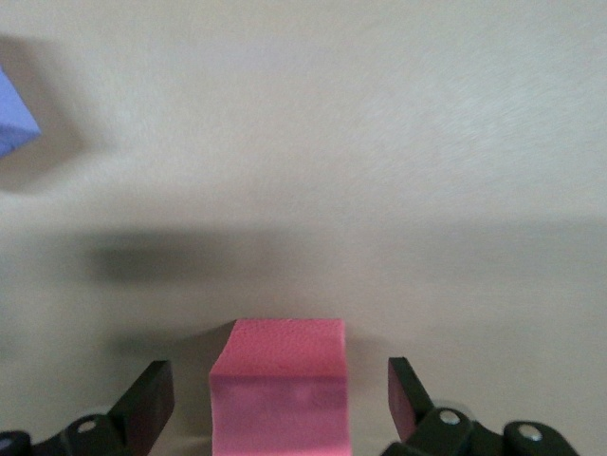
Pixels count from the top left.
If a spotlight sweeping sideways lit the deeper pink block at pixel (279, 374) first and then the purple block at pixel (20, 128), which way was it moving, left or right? Left.
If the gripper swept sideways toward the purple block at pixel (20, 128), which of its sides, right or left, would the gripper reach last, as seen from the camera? Left.
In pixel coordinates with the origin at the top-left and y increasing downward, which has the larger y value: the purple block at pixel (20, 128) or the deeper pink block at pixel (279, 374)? The deeper pink block.
